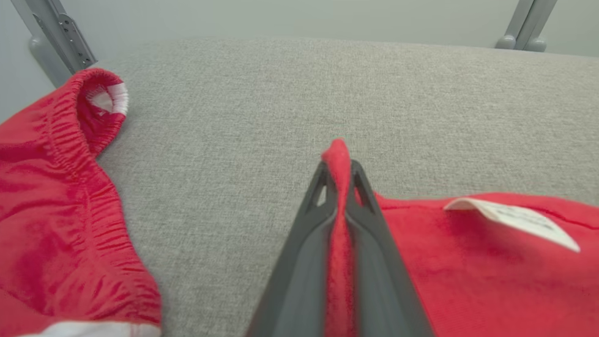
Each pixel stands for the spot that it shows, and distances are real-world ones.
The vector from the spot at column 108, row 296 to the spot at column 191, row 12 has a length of 0.66 meters.
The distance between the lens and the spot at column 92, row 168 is 0.17 meters.
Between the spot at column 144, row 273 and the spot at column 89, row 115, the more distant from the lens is the spot at column 89, row 115.
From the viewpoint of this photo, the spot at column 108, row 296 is 0.11 meters away.
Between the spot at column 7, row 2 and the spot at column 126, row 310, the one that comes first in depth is the spot at column 126, row 310.
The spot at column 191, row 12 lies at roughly 0.63 meters from the camera.
